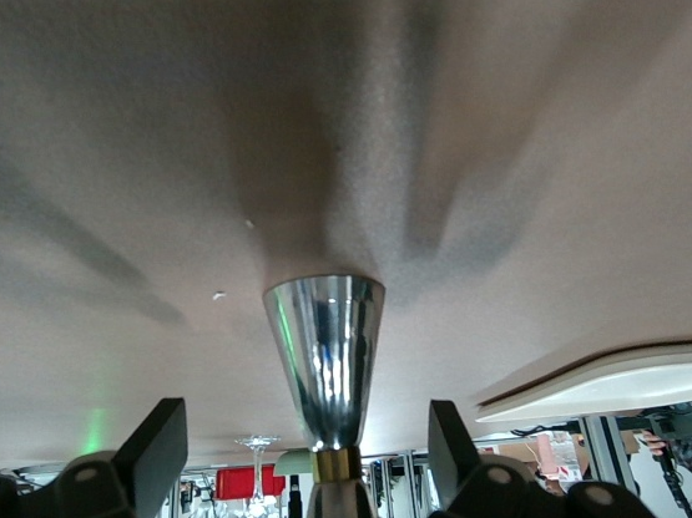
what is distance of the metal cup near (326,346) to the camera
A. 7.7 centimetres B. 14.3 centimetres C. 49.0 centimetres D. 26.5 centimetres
B

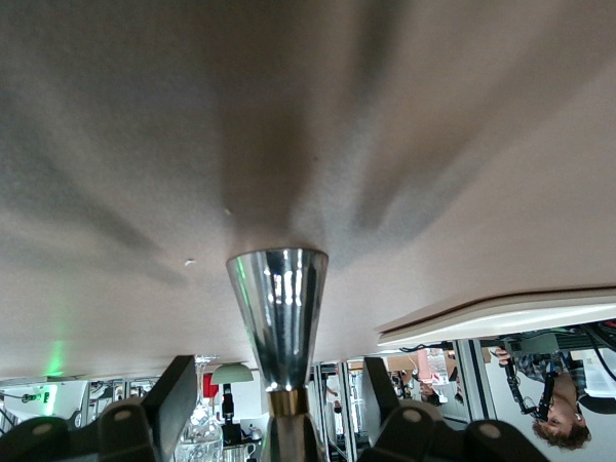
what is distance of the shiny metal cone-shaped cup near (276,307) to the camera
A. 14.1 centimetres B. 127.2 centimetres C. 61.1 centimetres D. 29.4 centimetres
A

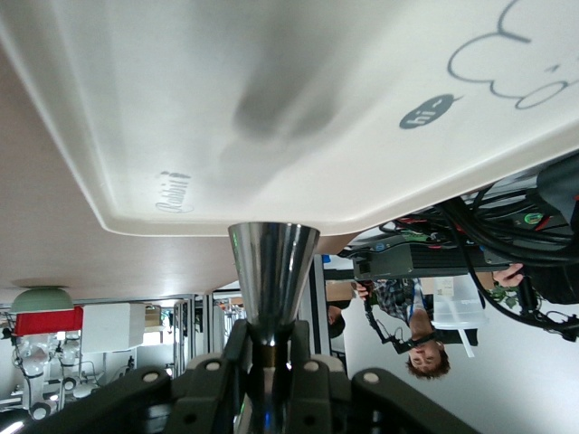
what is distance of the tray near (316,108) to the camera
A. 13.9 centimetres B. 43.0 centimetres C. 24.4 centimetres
A

